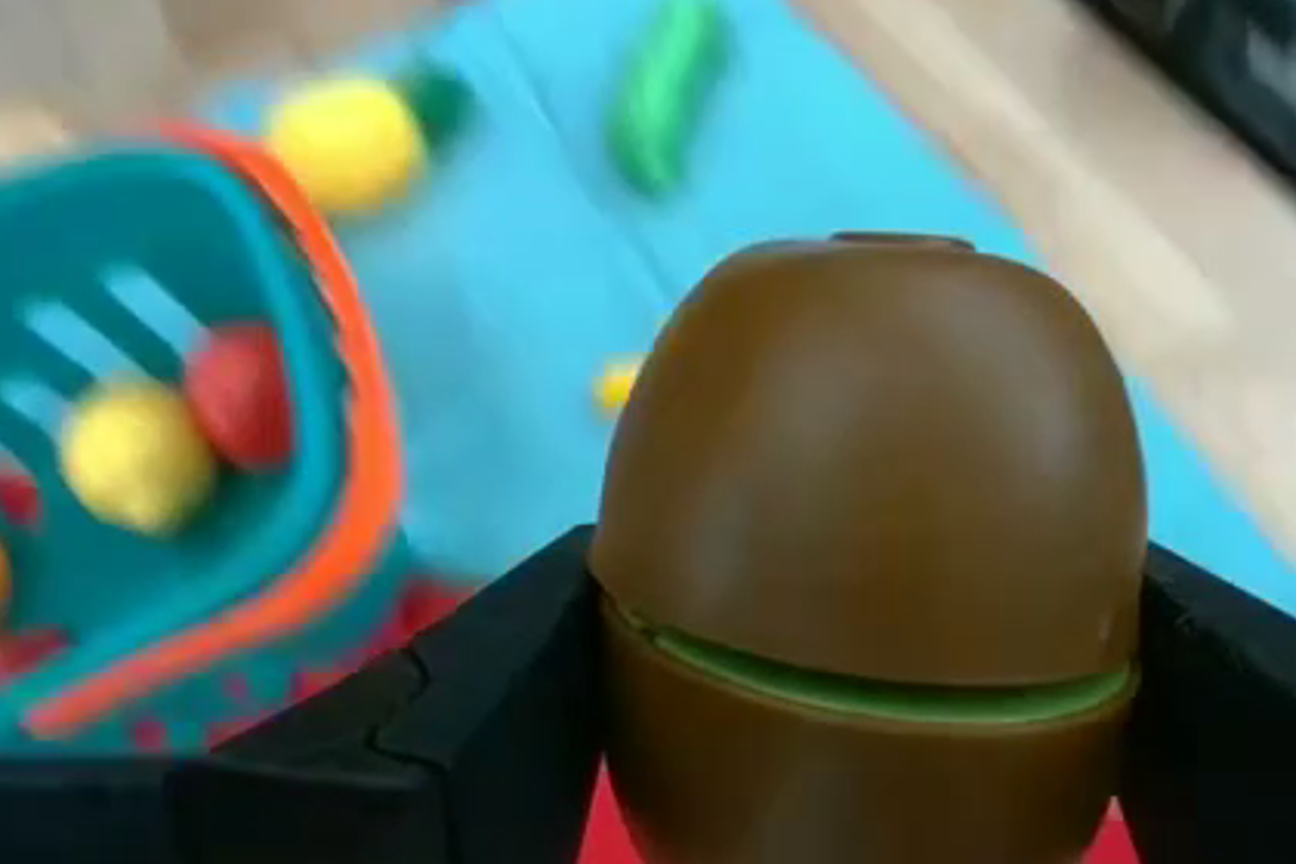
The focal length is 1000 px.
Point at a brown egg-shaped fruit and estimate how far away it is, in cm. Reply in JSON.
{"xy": [871, 486], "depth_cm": 7.6}
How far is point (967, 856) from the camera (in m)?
0.078
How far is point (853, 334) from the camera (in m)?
0.080
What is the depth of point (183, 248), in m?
0.305
